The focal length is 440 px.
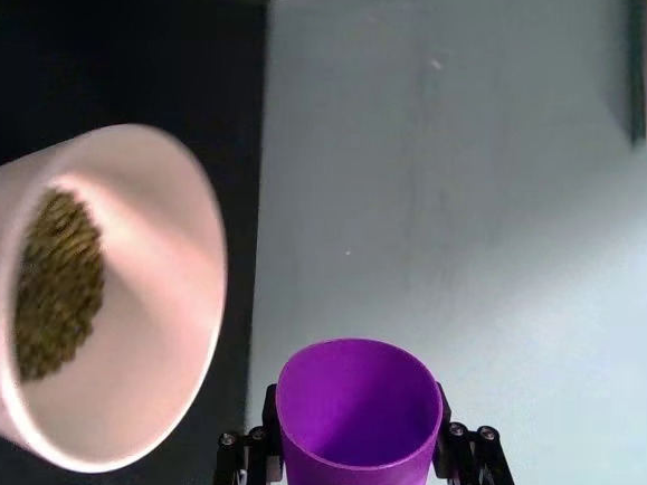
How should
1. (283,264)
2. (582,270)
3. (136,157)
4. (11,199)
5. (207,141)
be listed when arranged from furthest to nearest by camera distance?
(283,264), (582,270), (207,141), (136,157), (11,199)

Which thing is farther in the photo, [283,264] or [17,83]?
[283,264]

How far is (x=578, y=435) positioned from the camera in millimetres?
652

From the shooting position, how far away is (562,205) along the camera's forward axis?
0.675 meters

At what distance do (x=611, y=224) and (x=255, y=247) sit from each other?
54.4 centimetres

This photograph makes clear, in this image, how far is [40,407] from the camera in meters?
0.188

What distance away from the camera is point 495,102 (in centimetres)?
70.7

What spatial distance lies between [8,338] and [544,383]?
0.716 metres

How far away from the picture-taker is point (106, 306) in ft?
0.778

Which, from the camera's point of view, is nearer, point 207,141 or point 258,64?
point 207,141

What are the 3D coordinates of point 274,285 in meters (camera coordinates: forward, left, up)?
(0.778, 0.086, -0.076)

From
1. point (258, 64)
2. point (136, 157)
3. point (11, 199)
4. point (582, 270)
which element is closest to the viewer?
point (11, 199)

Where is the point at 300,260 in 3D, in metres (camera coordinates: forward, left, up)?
(0.769, 0.041, -0.032)

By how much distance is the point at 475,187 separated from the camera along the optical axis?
70.6cm

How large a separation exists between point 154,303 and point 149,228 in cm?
4.2

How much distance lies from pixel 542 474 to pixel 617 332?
9.47 inches

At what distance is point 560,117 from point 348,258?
0.404 meters

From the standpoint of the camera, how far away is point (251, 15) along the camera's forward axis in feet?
1.440

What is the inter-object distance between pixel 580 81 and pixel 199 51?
60.8cm

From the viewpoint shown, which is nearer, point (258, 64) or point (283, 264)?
point (258, 64)

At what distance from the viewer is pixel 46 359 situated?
207mm

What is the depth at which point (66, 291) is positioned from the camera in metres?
0.214

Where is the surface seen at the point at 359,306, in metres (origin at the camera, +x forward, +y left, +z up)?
(0.740, -0.060, -0.107)
